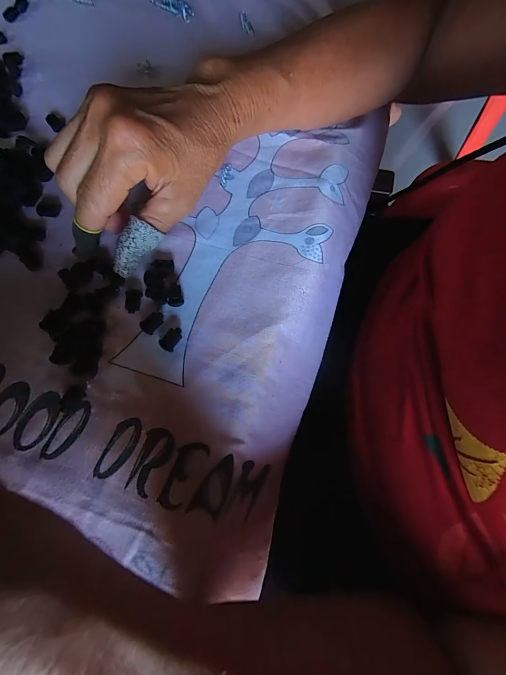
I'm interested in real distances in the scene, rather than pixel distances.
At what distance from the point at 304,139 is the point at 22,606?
0.305 meters

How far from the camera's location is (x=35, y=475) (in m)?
0.182

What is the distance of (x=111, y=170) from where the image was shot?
0.506ft

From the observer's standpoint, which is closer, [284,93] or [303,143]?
[284,93]

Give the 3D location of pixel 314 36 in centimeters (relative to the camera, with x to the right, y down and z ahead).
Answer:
(4.5, -22.0, 20.4)

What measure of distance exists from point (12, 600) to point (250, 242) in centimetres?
20.5

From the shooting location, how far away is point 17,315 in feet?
0.653

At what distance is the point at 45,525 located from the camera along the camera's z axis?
0.125m

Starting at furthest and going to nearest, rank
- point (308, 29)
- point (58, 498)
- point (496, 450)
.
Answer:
point (308, 29) → point (58, 498) → point (496, 450)

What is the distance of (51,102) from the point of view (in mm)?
234

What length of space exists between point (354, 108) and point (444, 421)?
0.232 m

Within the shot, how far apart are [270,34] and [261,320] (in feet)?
0.956

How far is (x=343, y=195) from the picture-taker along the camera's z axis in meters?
0.241

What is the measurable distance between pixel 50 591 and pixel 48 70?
14.43 inches

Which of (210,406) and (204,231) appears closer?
(210,406)

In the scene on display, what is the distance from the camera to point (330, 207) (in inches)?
9.19

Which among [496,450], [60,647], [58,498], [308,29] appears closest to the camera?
[60,647]

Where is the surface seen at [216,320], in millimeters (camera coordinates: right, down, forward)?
(-25, -14, 210)

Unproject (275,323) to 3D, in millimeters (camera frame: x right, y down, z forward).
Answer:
(14, -12, 212)

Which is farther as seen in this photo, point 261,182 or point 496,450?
point 261,182

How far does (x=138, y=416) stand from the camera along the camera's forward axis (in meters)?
0.193

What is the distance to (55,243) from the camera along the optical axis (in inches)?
8.35

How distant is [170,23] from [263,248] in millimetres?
266
